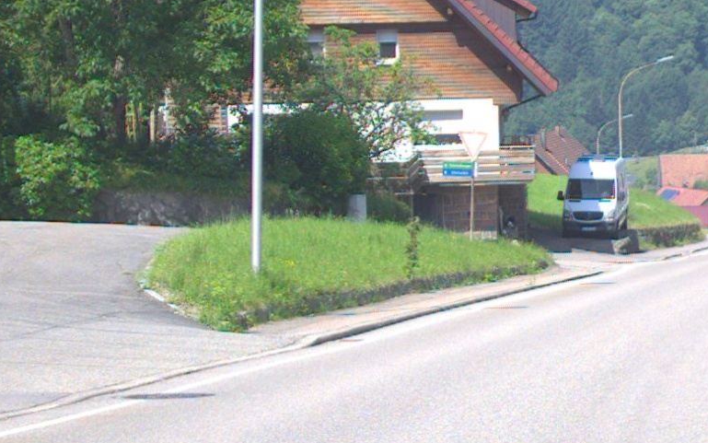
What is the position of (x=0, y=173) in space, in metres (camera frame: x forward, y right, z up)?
(79.99, -8.87, 1.19)

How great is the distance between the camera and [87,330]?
37649 millimetres

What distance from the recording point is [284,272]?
1791 inches

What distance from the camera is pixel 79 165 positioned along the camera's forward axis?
79459mm

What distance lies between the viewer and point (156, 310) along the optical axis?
1618 inches

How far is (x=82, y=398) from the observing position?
27394 mm

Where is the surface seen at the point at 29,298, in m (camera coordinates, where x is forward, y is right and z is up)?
(40.45, -4.12, -0.98)

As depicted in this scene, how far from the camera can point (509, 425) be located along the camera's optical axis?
22949 mm

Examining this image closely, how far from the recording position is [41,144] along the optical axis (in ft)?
263

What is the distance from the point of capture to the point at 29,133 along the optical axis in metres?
80.6

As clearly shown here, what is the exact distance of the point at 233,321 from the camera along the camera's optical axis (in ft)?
136
